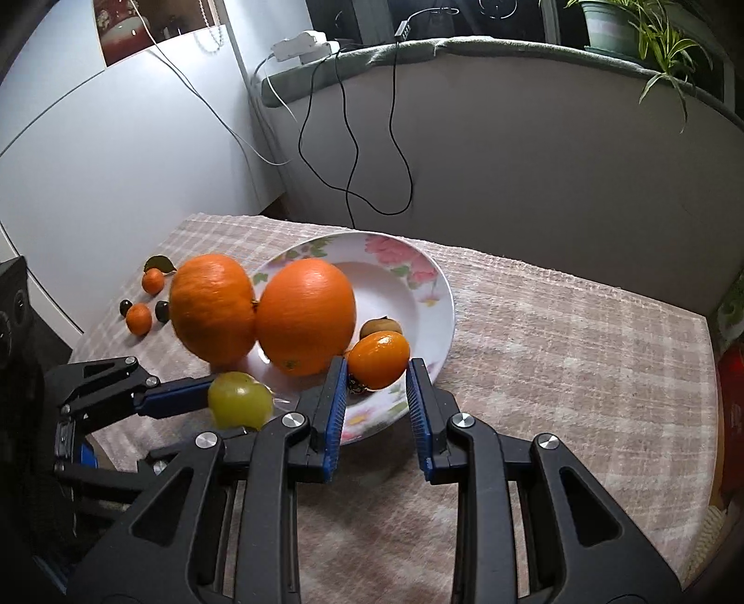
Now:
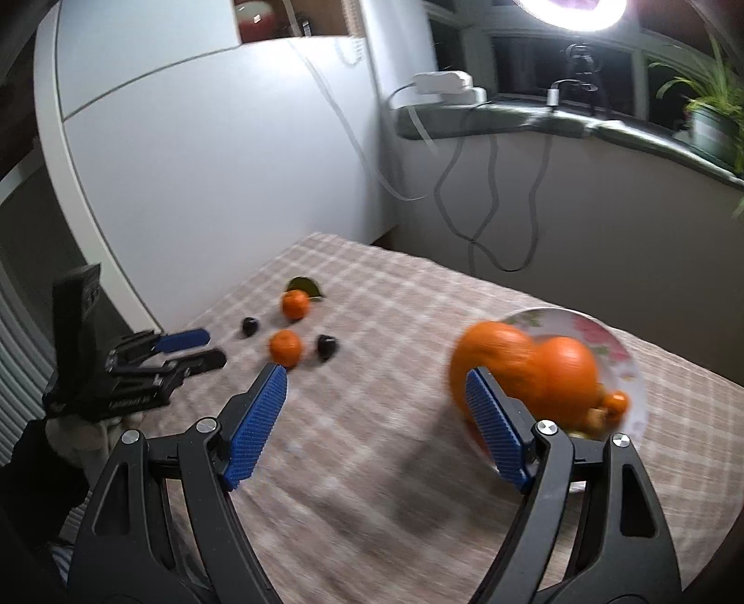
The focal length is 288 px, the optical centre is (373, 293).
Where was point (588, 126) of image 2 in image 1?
[437, 44]
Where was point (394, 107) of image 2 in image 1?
[260, 81]
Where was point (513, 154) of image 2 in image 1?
[364, 95]
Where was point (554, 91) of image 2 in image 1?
[403, 22]
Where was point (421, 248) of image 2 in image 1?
[311, 209]
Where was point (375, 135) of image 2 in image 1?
[245, 112]
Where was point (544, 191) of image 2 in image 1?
[404, 124]
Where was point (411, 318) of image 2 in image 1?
hidden
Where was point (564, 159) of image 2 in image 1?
[418, 85]
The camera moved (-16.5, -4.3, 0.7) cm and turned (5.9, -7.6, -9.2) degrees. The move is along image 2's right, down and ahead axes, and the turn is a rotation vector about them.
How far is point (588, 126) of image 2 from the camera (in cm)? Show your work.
Same point in image 1: (437, 44)
Lens distortion: too large to triangulate
Estimated depth: about 31.7 cm
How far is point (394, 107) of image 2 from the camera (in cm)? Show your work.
Same point in image 1: (260, 81)
Lens distortion: too large to triangulate
Estimated depth: about 57.9 cm
